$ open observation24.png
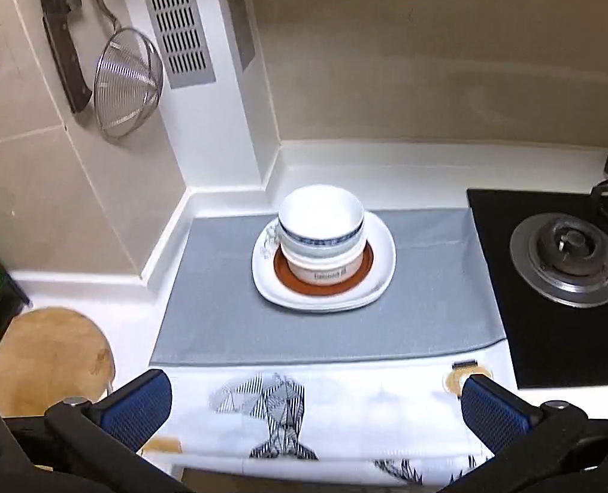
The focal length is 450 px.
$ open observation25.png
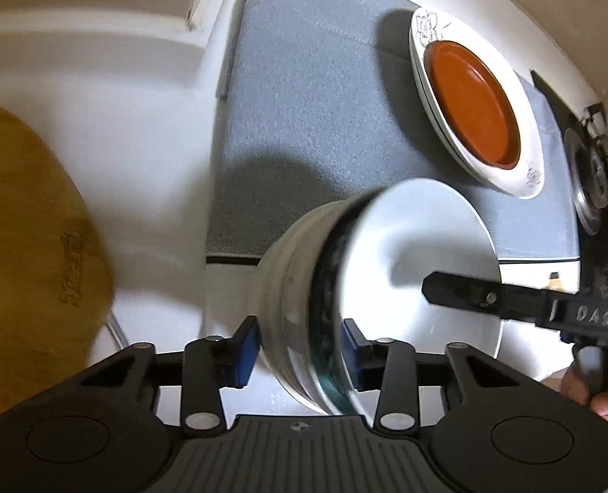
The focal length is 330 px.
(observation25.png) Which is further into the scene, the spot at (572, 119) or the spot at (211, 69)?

spot at (572, 119)

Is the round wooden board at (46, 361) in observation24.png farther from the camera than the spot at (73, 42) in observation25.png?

yes

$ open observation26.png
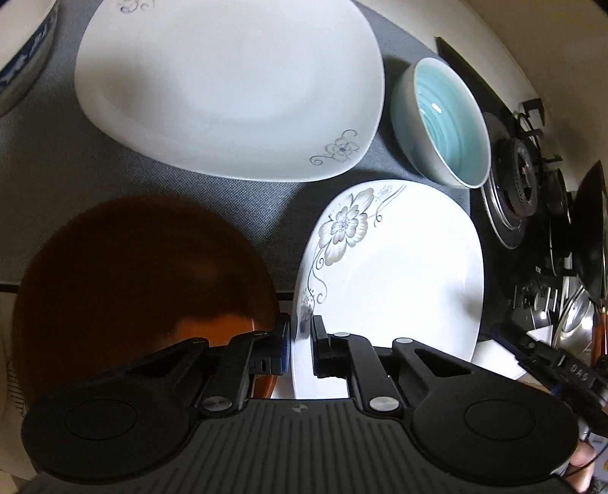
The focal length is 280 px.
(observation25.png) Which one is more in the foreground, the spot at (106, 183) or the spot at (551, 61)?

spot at (106, 183)

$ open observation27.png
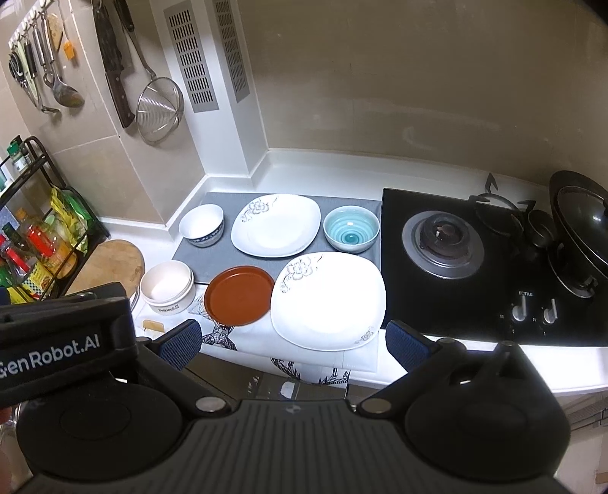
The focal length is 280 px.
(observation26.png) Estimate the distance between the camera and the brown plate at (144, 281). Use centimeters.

12.6

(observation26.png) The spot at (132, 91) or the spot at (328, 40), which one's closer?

spot at (132, 91)

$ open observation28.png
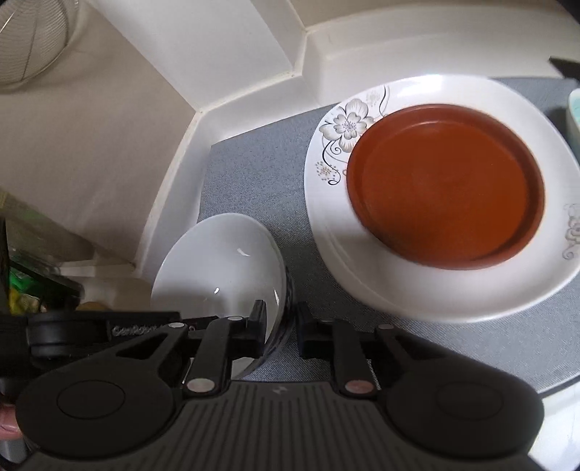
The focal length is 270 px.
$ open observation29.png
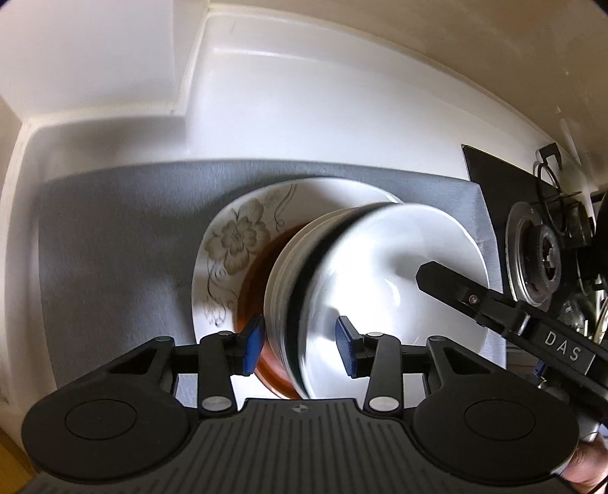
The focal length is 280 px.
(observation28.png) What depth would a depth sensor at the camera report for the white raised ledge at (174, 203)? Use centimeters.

28.1

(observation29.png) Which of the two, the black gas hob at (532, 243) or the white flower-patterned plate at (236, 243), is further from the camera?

black gas hob

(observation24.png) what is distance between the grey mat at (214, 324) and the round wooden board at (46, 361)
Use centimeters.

29.2

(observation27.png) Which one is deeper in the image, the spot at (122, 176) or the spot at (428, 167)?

spot at (428, 167)

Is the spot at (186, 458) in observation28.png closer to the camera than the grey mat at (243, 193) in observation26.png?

yes

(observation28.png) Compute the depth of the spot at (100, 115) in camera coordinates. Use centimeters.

20.4

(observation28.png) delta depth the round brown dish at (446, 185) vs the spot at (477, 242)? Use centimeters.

2.7

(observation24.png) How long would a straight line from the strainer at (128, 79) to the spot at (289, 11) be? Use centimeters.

31.9

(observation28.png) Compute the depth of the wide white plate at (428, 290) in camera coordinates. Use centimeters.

14.0

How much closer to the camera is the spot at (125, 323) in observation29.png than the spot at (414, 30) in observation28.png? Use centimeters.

7.8

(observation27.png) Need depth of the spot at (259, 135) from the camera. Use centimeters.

78.9

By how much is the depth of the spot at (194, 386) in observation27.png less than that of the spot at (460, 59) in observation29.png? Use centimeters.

22.0

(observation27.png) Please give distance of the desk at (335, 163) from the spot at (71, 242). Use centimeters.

84.3

